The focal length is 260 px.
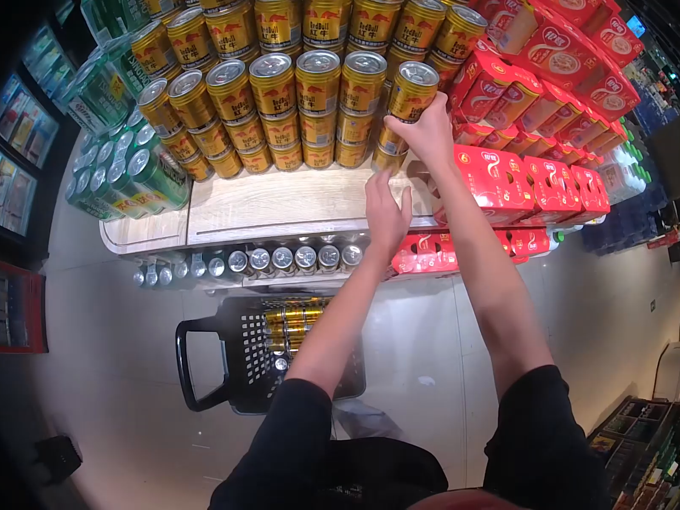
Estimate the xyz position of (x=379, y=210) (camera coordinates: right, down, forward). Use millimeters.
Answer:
(67, -76, 438)

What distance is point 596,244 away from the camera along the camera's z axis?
151.1 centimetres

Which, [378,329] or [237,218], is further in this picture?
[378,329]

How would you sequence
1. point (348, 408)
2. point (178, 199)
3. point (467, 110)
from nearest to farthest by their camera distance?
point (467, 110)
point (178, 199)
point (348, 408)

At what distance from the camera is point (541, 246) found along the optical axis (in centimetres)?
72.0

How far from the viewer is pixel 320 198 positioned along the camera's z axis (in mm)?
525

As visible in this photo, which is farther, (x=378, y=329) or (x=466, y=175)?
(x=378, y=329)

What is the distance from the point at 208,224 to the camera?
49.7 centimetres

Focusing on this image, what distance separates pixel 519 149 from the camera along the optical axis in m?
0.46

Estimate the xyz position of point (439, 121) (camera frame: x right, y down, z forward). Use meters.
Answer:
(0.140, -0.196, 0.326)

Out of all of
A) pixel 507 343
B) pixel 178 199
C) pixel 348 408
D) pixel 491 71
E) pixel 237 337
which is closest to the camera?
pixel 507 343

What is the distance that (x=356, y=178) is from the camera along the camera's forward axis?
1.770ft

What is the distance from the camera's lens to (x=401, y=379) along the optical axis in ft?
4.45

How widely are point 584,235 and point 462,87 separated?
222.3 centimetres

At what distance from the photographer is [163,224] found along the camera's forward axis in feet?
1.64

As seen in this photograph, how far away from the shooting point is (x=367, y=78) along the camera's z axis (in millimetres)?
299

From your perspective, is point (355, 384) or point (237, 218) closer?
point (237, 218)

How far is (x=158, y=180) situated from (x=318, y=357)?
0.42 m

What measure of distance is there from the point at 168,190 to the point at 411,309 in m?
1.24

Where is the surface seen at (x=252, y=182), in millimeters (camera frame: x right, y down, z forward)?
(-188, -154, 525)

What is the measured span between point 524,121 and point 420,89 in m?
0.28

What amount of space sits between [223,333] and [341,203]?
0.55m

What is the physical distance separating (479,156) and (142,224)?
754 millimetres
